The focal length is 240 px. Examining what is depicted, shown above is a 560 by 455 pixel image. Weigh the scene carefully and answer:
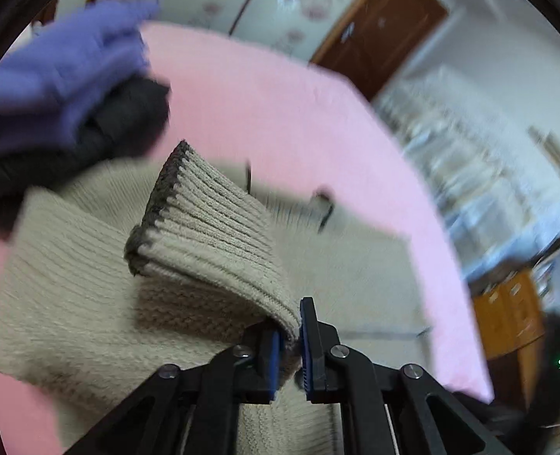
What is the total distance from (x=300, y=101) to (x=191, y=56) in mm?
366

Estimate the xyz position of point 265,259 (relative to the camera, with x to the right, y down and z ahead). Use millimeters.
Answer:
(-7, 14, 108)

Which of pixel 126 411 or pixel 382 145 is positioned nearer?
pixel 126 411

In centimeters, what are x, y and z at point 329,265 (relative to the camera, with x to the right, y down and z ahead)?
(6.2, 4.7, 29.3)

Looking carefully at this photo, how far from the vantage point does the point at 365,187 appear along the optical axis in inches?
18.56

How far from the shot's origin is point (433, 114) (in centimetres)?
116.5

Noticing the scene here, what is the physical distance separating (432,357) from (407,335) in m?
0.082

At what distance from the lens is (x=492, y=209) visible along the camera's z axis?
31.06 inches

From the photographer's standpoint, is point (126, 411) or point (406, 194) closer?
point (126, 411)

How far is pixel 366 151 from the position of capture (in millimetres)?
603

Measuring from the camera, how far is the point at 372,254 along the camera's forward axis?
1.123 ft

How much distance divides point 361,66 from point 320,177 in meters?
2.576

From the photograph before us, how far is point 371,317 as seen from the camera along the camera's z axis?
27.5 centimetres

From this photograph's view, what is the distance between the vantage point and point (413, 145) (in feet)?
3.977

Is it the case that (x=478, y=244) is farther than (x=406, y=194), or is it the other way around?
(x=478, y=244)

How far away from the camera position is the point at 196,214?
96mm

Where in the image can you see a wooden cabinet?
(512, 311)

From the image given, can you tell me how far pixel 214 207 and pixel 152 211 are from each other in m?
0.028

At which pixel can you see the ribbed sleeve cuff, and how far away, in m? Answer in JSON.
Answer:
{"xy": [206, 234], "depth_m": 0.095}
